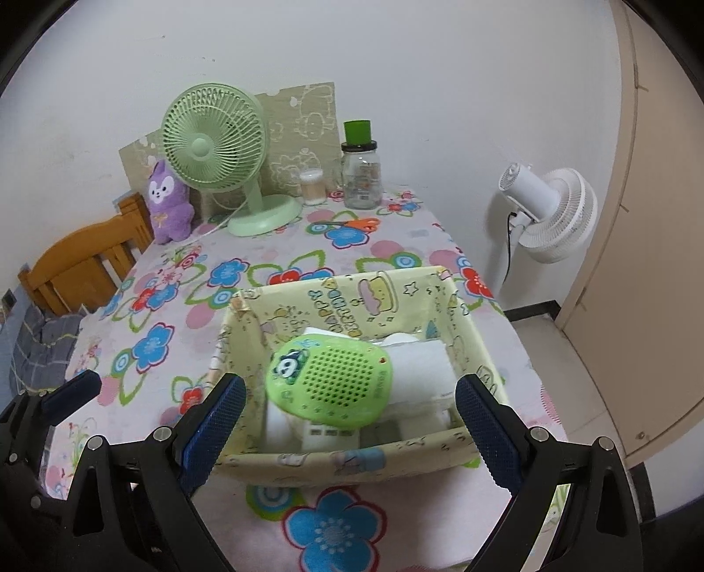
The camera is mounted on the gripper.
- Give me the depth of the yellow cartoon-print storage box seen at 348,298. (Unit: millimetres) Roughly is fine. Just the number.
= 246
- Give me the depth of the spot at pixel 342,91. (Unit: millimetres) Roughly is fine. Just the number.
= 490
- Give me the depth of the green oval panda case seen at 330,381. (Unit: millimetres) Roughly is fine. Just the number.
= 188
